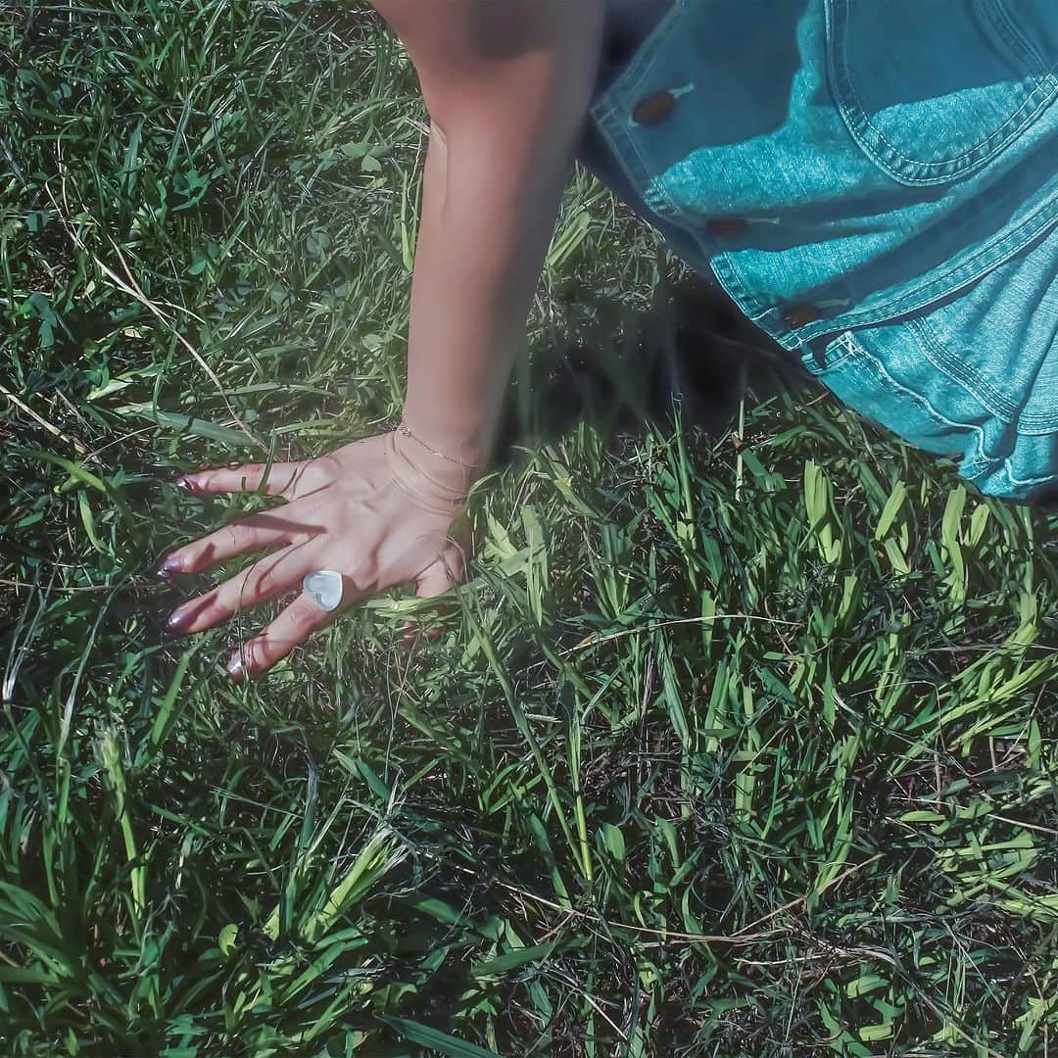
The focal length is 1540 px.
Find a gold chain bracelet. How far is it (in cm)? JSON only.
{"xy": [433, 451], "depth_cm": 87.5}
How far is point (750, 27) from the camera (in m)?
0.752
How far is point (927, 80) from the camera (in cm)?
78.7
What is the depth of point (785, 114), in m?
0.772
